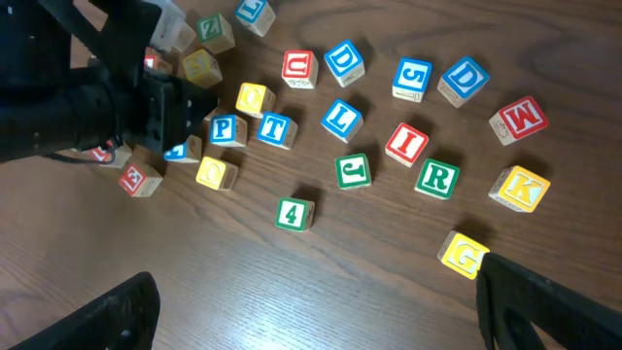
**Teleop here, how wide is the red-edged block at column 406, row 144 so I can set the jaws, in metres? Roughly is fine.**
About 0.03 m.

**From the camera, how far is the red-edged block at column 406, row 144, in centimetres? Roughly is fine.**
About 29 cm.

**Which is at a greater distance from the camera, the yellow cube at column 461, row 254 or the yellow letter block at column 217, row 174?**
The yellow letter block.

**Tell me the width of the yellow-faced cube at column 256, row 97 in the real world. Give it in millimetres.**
About 40 mm.

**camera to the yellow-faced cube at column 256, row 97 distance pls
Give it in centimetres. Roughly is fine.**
About 34 cm.

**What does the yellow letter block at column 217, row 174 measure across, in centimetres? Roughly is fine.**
About 4 cm.

